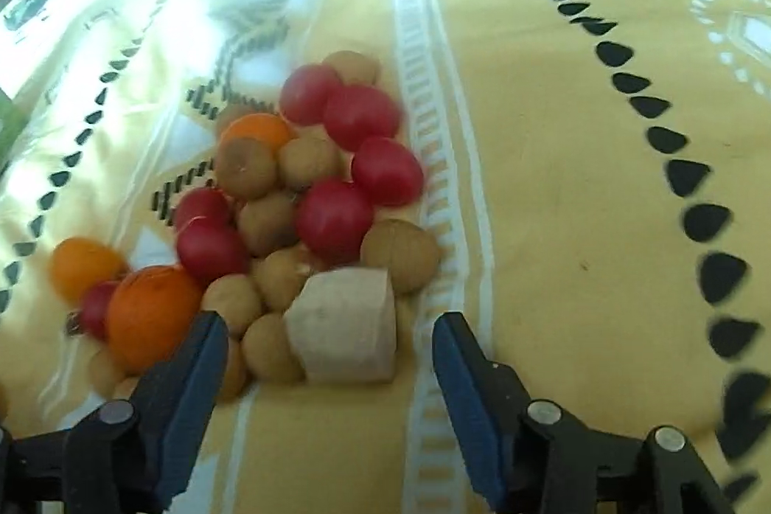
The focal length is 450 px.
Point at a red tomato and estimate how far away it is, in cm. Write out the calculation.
Location: (336, 214)
Endpoints: (318, 256), (347, 183)
Apparent span = sqrt((347 - 318)^2 + (256 - 183)^2) = 79 px
Real span ≈ 2.7 cm
Distance = focal length * real span / apparent span = 450 * 2.7 / 79 = 15.4 cm
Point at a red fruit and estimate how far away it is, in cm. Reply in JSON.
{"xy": [312, 85], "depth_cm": 18.8}
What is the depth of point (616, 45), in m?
0.15
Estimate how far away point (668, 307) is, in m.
0.09
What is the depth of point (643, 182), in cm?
11.4
